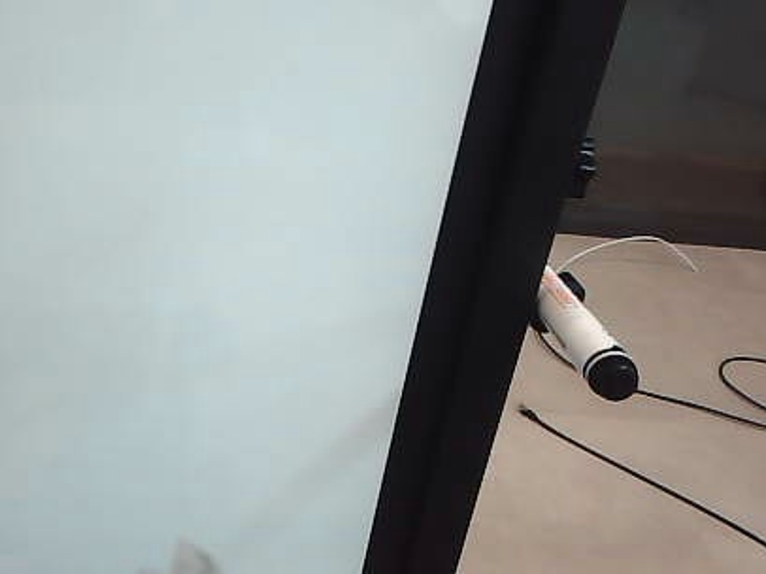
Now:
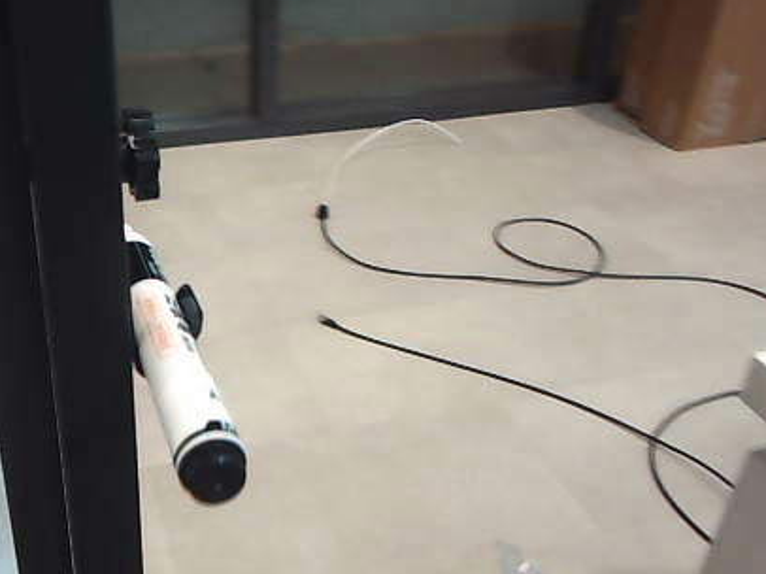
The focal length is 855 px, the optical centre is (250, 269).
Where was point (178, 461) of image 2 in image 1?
[588, 368]
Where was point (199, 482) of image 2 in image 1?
[603, 384]
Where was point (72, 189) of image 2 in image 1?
[538, 181]
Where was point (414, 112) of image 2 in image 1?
[651, 229]
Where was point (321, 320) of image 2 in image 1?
[521, 409]
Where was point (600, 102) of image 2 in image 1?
out of view
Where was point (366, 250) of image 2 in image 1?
hidden
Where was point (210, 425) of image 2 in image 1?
[614, 348]
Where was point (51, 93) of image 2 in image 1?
[550, 116]
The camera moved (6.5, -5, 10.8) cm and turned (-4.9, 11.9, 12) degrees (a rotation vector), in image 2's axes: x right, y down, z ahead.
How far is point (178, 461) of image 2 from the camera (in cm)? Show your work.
Same point in image 1: (588, 368)
Lens distortion: small
Corrected for the turn = (588, 368) rotated by (4.9, -11.9, -12) degrees = (401, 241)
Parallax in x = 401 - 178 = 223 px
Pixels from centre = 401 - 250 = 151 px
Depth = (focal length × move right - pixels from centre × move ahead) / parallax = (855 × 6.5 - 151 × 10.8) / 223 = (5557.5 - 1630.8) / 223 = 3926.7 / 223 = 17.6 cm
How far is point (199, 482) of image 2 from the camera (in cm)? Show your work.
Same point in image 1: (603, 384)
Lens distortion: small
Corrected for the turn = (603, 384) rotated by (4.9, -11.9, -12) degrees = (416, 253)
Parallax in y = 253 - 482 = -229 px
Pixels from centre = 253 - 269 = -16 px
Depth = (focal length × move down - pixels from centre × move ahead) / parallax = (855 × (-5) - (-16) × 10.8) / (-229) = (-4275 - (-172.8)) / (-229) = -4102.2 / (-229) = 17.9 cm
